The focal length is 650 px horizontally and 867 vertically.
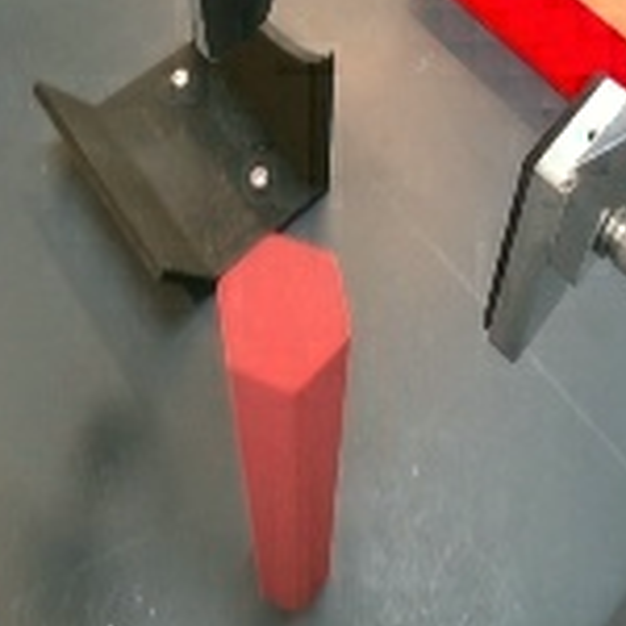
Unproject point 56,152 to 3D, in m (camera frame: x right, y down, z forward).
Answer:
(-0.146, -0.069, 0.370)

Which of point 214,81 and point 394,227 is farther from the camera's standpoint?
point 214,81

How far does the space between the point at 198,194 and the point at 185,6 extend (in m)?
0.128

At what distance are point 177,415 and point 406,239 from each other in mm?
138

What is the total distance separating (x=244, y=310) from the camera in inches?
6.02

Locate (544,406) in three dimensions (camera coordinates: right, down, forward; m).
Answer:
(0.111, 0.034, 0.311)

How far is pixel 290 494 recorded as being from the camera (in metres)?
0.184

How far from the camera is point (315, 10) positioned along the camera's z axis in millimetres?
424

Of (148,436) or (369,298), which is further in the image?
(369,298)

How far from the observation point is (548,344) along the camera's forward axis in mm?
325

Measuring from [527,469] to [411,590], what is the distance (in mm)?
70

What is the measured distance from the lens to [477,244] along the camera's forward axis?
349mm

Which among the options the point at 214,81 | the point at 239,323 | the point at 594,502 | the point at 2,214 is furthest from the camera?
the point at 214,81

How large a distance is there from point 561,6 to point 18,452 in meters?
0.339

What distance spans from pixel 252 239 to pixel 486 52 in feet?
0.614

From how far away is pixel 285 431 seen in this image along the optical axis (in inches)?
6.23

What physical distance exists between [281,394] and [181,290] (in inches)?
7.81

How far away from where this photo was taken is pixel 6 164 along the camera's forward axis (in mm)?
366

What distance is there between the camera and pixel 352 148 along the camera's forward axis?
375 mm

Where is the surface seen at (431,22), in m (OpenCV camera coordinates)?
(0.079, -0.144, 0.421)

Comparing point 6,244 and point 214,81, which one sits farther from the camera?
point 214,81

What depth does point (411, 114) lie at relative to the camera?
0.387m

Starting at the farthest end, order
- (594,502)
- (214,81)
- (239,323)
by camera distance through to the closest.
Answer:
1. (214,81)
2. (594,502)
3. (239,323)
